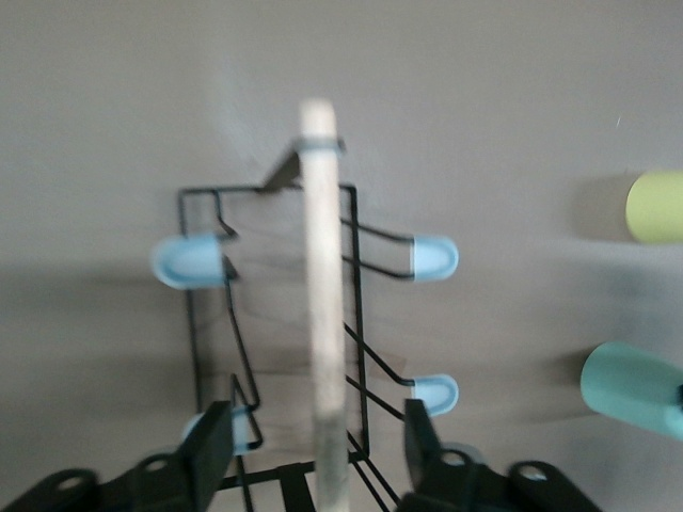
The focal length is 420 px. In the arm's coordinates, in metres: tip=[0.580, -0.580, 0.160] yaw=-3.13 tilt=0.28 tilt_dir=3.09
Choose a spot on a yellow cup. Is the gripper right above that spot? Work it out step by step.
Yellow cup: pixel (655, 196)
Where the gripper would land: (316, 412)
Gap right in the picture: about 0.366 m
Gap up in the picture: about 0.093 m
Picture right, in the arm's axes = (cos(yaw), sin(yaw)) = (cos(-3.13), sin(-3.13)) = (-1.000, -0.012)
Picture up, in the arm's axes = (-sin(yaw), cos(yaw)) = (0.012, -1.000)
Move = gap right * picture right + gap up * picture up = 0.366 * (-1.000, -0.012) + 0.093 * (0.012, -1.000) = (-0.365, -0.097) m
Target = tip + move = (0.580, -0.580) + (-0.365, -0.097) = (0.215, -0.677) m
Distance to move = sqrt((-0.365)^2 + (-0.097)^2) = 0.378 m
Lined up (within 0.02 m)? 0.378 >= 0.02, so no
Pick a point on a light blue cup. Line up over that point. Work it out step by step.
Light blue cup: pixel (630, 386)
Where the gripper would land: (316, 412)
Gap right in the picture: about 0.314 m
Gap up in the picture: about -0.080 m, ignoring height (the point only appears above the landing spot because of the viewpoint)
Picture right, in the arm's axes = (cos(yaw), sin(yaw)) = (cos(-3.13), sin(-3.13)) = (-1.000, -0.012)
Picture up, in the arm's axes = (-sin(yaw), cos(yaw)) = (0.012, -1.000)
Move = gap right * picture right + gap up * picture up = 0.314 * (-1.000, -0.012) + (-0.080) * (0.012, -1.000) = (-0.315, 0.076) m
Target = tip + move = (0.580, -0.580) + (-0.315, 0.076) = (0.265, -0.504) m
Distance to move = sqrt((-0.315)^2 + 0.076^2) = 0.324 m
Lined up already (within 0.02 m)? 0.324 >= 0.02, so no
